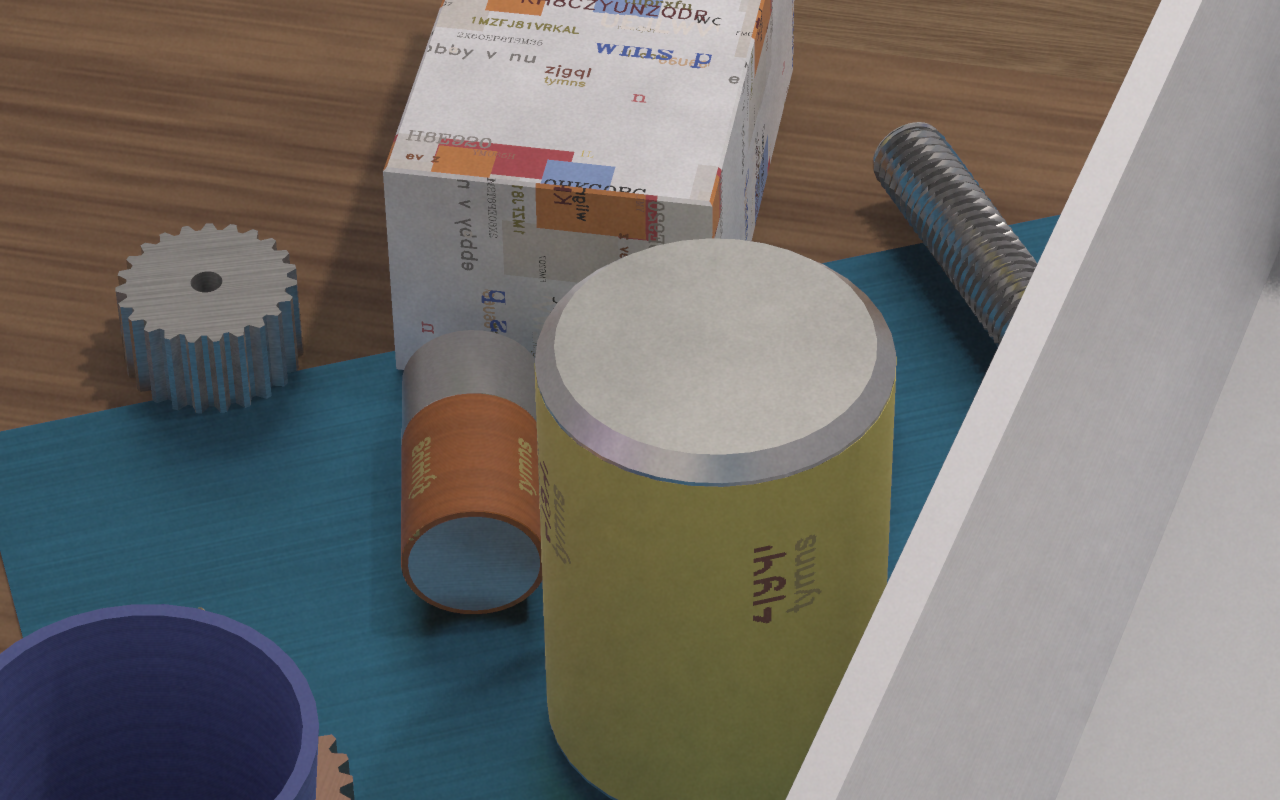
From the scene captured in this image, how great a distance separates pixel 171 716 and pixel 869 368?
157mm

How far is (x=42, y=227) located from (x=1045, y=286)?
1.181ft

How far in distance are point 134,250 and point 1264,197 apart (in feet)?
0.921

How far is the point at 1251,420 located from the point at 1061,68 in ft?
4.233

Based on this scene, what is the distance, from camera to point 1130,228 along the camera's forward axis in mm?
810

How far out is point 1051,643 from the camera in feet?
2.751

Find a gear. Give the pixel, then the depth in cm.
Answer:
[210, 318], 98.1 cm

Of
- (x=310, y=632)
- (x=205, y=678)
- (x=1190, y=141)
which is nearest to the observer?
(x=205, y=678)

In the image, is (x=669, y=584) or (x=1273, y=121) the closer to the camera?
(x=669, y=584)

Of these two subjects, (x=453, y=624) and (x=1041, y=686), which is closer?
(x=1041, y=686)

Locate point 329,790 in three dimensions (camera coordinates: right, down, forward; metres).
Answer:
(-0.066, 0.083, 0.881)

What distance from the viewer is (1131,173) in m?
0.796

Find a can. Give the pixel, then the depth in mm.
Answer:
[708, 513], 824 mm

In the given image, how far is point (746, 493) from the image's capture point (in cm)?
82.0

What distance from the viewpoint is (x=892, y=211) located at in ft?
3.424

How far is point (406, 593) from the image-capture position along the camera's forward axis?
94.5cm

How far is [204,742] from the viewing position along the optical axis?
2.640 feet

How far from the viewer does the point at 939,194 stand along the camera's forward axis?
3.314 ft

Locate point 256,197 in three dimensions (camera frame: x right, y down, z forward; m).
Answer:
(-0.098, -0.052, 1.050)
